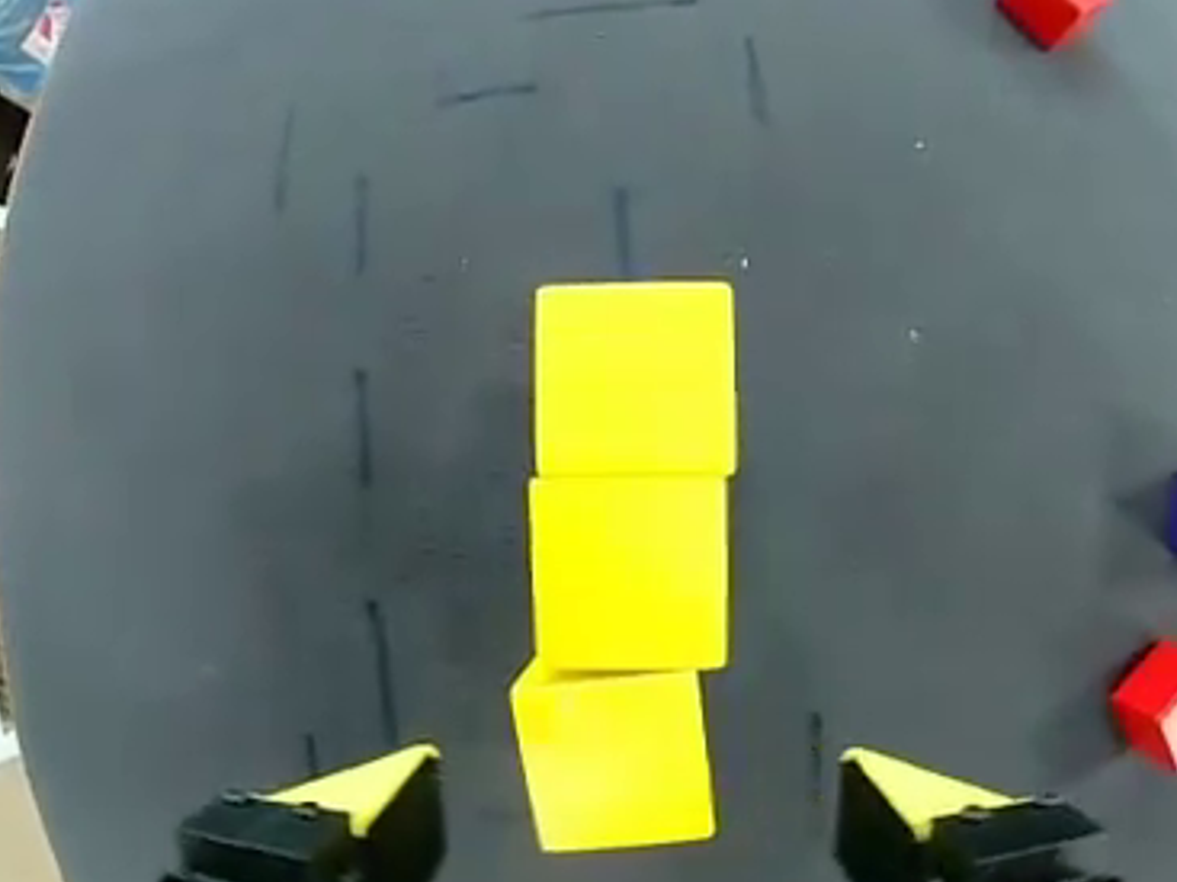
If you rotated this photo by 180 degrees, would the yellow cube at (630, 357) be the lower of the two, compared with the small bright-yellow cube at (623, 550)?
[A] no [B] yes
B
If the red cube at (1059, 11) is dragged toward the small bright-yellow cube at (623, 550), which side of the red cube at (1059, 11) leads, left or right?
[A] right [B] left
B
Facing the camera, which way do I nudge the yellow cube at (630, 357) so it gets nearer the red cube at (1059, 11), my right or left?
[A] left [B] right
A
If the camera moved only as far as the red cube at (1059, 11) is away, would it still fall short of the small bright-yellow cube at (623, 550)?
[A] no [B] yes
A
